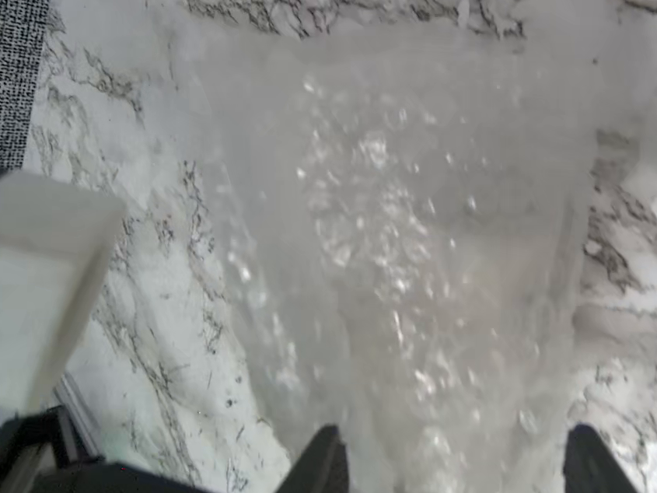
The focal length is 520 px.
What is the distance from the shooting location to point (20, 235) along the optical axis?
0.096 metres

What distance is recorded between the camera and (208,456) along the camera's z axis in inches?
13.26

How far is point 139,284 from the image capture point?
38.7 centimetres

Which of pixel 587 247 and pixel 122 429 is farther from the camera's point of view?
pixel 122 429

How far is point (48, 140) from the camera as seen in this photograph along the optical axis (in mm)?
499

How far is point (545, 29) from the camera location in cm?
15.8

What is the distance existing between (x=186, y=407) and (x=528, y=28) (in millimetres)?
284

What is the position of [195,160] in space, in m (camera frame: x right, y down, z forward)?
(-0.072, -0.049, 0.326)

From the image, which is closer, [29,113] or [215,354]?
[215,354]

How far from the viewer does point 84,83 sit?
44.0 centimetres

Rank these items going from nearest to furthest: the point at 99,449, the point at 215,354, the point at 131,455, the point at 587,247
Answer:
1. the point at 587,247
2. the point at 215,354
3. the point at 131,455
4. the point at 99,449

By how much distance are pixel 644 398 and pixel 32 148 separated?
0.528 metres

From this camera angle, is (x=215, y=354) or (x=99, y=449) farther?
(x=99, y=449)

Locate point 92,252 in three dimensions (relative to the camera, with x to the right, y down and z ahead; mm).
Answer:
(-38, 0, 102)

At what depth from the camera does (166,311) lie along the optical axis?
1.186 feet

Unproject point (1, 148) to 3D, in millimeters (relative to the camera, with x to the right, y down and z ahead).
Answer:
(-295, -93, 574)

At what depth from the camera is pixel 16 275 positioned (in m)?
0.093

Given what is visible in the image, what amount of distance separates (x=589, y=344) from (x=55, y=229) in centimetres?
14.3

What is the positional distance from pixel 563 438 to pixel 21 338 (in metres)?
0.150

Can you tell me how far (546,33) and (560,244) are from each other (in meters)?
0.067

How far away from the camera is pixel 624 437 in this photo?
0.503ft

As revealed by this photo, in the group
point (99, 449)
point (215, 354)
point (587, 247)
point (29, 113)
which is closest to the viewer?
point (587, 247)

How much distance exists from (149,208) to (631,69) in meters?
0.308
